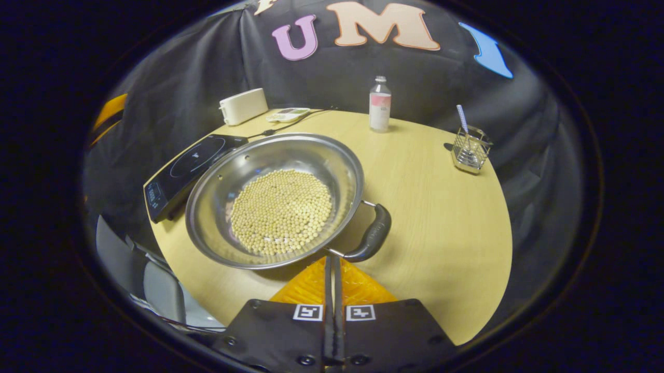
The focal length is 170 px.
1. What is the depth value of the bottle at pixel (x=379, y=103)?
approx. 37.8 cm
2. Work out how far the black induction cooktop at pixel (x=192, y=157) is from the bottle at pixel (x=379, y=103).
approx. 54.4 cm
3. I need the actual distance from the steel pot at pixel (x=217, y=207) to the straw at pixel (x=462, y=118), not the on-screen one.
approx. 57.4 cm
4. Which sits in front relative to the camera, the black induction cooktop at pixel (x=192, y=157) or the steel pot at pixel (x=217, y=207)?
the steel pot
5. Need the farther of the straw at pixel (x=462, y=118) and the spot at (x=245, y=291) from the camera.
the straw at pixel (x=462, y=118)
